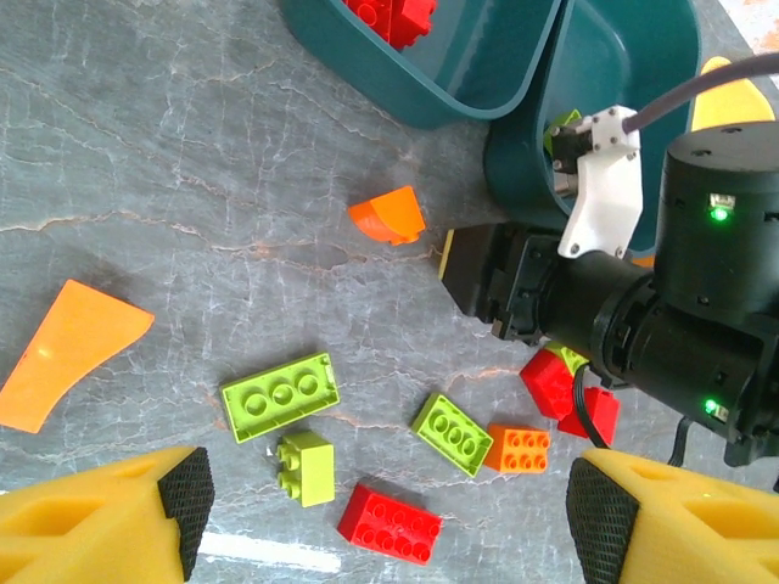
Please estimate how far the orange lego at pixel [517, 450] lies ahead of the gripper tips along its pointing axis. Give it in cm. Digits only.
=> 20.3
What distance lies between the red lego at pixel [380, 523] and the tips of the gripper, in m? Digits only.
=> 0.233
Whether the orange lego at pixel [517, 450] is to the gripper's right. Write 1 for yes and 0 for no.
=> 1
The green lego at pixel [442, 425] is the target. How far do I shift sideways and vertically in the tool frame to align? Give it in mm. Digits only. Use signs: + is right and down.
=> +37, +157
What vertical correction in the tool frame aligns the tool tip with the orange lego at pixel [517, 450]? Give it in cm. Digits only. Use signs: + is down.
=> +19.1
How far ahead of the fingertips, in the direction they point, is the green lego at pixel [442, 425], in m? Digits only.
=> 0.193
